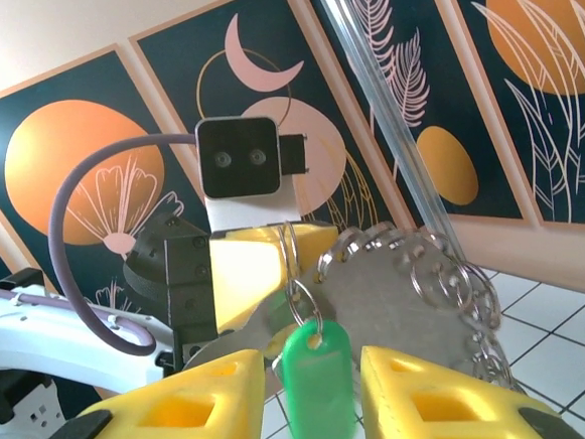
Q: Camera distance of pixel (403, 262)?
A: 12.1 cm
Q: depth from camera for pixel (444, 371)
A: 7.5 cm
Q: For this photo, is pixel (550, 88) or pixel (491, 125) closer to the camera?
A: Pixel (550, 88)
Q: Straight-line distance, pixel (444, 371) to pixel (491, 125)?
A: 66.8 cm
